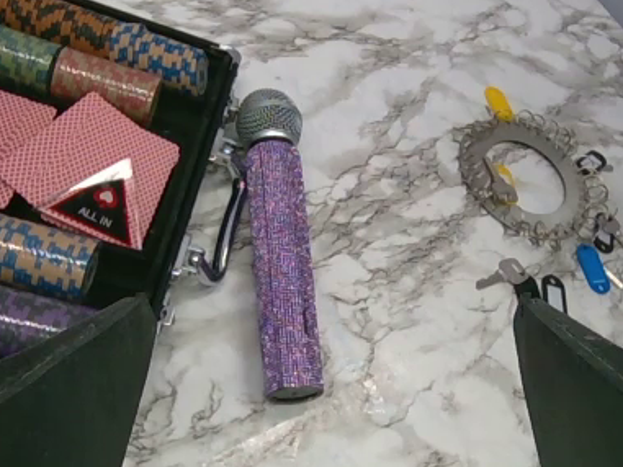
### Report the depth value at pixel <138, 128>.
Approx. 45.3 centimeters

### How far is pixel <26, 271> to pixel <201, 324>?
Approx. 11.0 centimeters

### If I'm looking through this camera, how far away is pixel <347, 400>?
Approx. 42.2 centimeters

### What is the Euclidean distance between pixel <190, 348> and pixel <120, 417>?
Approx. 28.4 centimeters

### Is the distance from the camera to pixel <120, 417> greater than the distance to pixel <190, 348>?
No

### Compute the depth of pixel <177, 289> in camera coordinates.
Approx. 43.1 centimeters

